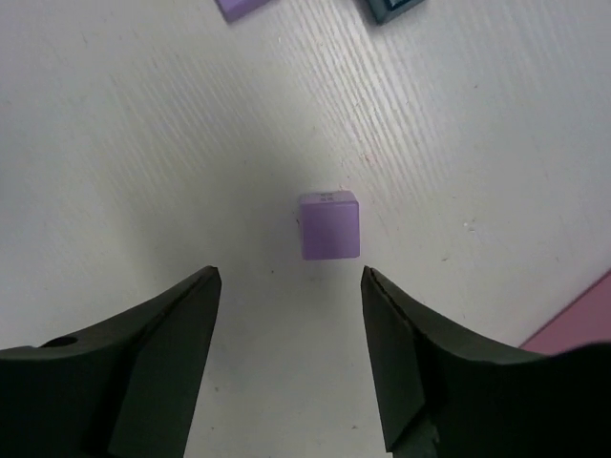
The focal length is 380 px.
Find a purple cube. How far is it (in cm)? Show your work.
Pixel: (327, 214)
Opposite edges: (301, 226), (358, 224)
Apparent size = √((358 − 301)² + (226 − 224)²) = 57 px
Actual size ≈ 2.9 cm
Depth = focal length × actual size ÷ apparent size = 380 × 2.9 ÷ 57 = 19.3 cm
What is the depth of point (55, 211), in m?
0.217
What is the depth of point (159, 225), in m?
0.219
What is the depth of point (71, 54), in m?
0.193
